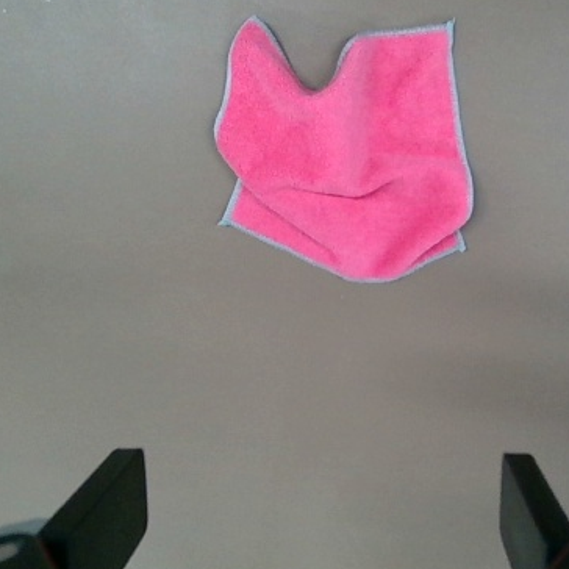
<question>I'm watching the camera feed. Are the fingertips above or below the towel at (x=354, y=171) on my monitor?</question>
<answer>In the shot, the fingertips are below the towel at (x=354, y=171).</answer>
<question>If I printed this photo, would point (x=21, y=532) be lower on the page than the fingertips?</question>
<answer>Yes.</answer>
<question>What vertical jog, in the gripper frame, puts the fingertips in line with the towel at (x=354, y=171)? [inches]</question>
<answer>The gripper should go 3.2 in up.</answer>
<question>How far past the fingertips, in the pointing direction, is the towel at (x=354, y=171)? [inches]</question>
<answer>It's 14.4 in.</answer>
